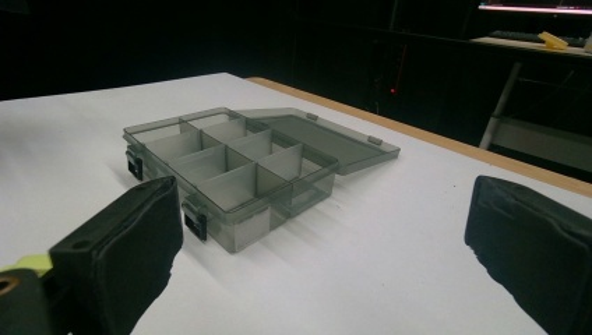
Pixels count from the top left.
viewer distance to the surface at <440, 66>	171.5 cm
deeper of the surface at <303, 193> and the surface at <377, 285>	the surface at <303, 193>
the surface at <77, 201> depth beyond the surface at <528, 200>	20.7 cm
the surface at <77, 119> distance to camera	44.0 cm
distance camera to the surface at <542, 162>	147.4 cm
